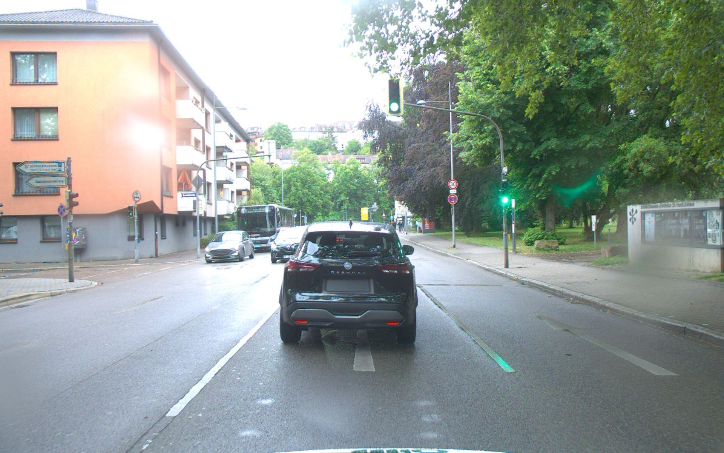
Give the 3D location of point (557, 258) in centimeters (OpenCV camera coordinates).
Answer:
(785, 142, 2522)

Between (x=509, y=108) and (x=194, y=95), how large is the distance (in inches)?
914

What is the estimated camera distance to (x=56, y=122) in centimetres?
3259

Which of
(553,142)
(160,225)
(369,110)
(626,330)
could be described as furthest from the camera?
(369,110)

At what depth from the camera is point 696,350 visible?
7.97 meters

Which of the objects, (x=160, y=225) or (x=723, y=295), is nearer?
(x=723, y=295)

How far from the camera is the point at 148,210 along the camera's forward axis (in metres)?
33.6

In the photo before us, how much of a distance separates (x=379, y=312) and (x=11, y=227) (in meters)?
31.7

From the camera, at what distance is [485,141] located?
101 feet

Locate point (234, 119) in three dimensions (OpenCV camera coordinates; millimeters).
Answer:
(-13174, -9664, 60077)

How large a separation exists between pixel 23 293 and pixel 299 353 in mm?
11387

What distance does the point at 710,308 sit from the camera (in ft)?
34.1

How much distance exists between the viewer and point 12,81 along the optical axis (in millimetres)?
32124

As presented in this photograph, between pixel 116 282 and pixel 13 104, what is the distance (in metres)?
17.6

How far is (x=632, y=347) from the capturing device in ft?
26.4

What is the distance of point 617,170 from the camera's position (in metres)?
31.1

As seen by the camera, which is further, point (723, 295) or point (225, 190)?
point (225, 190)

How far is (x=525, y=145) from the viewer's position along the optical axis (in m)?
32.2

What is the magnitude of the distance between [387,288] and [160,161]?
96.6 ft

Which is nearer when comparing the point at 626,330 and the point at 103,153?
the point at 626,330

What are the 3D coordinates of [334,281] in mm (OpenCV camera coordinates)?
(-409, 682, 7430)

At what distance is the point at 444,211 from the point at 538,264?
44.0 meters

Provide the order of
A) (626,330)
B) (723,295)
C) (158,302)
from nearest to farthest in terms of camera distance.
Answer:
1. (626,330)
2. (723,295)
3. (158,302)
